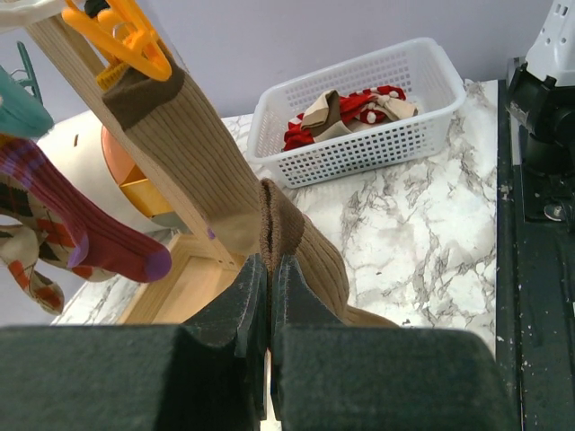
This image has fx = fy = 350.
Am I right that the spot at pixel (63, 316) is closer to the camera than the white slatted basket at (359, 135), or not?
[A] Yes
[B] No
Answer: B
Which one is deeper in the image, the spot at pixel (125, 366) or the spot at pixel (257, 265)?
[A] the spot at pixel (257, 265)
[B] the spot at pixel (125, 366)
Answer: A
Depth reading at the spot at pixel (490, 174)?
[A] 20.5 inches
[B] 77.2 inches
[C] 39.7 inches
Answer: A
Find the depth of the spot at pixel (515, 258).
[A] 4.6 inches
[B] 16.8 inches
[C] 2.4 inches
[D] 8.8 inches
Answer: B
